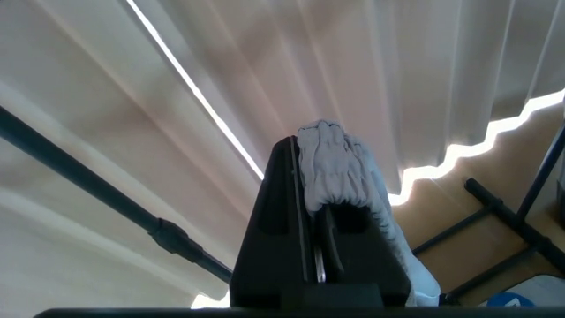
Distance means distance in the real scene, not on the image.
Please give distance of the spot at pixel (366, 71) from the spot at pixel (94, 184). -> 60.6 centimeters
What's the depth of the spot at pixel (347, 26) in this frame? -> 58.7 centimeters
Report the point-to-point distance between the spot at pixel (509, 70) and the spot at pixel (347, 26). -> 62.2 centimeters
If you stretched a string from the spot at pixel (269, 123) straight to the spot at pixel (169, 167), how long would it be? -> 25.8 centimeters
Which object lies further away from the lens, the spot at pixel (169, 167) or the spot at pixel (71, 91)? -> the spot at pixel (169, 167)
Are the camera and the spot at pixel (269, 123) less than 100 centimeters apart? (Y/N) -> Y
